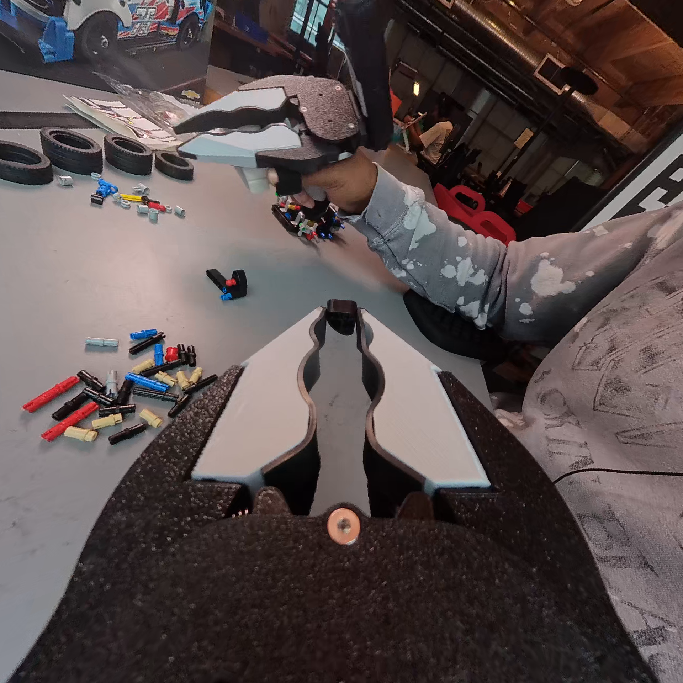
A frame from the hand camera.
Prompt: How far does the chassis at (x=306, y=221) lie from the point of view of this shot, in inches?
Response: Around 15.7 inches

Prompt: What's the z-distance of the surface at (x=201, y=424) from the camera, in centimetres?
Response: Around 7.6 centimetres

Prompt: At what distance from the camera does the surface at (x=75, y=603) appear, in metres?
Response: Around 0.045 metres

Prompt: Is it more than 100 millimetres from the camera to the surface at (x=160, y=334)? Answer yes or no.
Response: Yes

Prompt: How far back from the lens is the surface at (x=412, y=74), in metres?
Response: Around 4.518 metres

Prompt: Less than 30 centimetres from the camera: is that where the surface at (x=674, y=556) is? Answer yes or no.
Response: Yes

